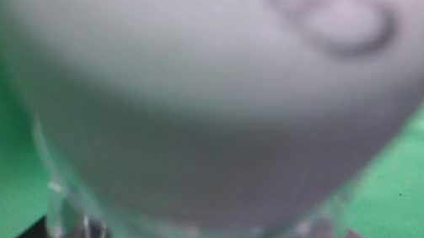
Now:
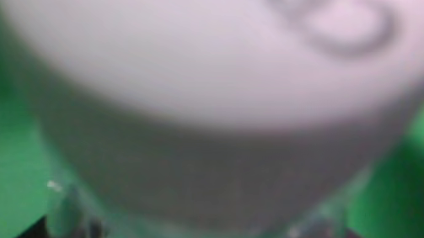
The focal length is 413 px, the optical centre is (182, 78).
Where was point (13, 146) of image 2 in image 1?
[25, 192]
